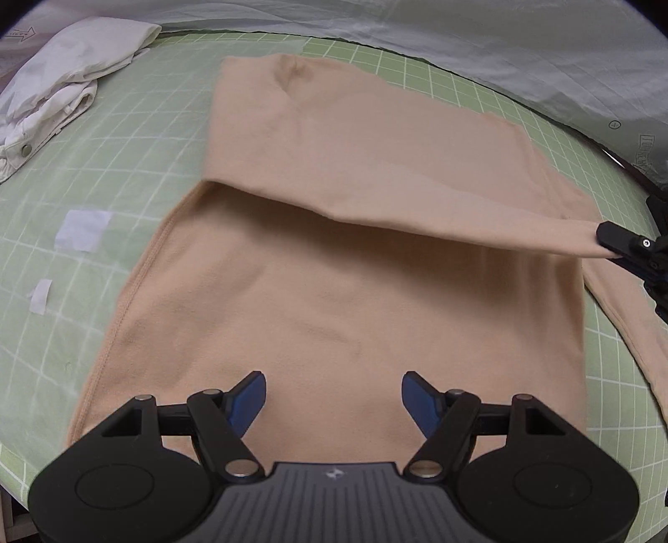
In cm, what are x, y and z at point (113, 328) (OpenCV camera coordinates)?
(-13.1, 1.4, 15.3)

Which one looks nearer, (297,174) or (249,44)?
(297,174)

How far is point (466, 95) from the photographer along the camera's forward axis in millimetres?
340

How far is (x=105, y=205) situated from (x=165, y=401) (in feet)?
0.57

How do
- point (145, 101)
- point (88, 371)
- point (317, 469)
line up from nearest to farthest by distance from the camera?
point (317, 469)
point (88, 371)
point (145, 101)

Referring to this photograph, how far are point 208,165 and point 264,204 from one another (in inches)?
1.96

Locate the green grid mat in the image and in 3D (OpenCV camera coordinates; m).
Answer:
[125,138], at (-0.212, -0.170, 0.232)

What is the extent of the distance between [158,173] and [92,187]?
0.239 ft

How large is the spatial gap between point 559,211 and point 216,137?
33.9 centimetres

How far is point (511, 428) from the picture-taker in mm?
72

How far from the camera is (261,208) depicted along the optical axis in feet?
0.68

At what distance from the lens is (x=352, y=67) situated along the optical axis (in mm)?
299

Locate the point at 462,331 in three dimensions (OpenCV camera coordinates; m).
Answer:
(0.086, 0.018, 0.195)

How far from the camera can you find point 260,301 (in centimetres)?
18.7

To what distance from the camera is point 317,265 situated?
0.653ft

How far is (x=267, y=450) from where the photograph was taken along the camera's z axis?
15.4 centimetres

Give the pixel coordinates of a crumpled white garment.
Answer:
[62, 88]

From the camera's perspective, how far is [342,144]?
0.24 meters

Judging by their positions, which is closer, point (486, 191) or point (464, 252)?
point (464, 252)
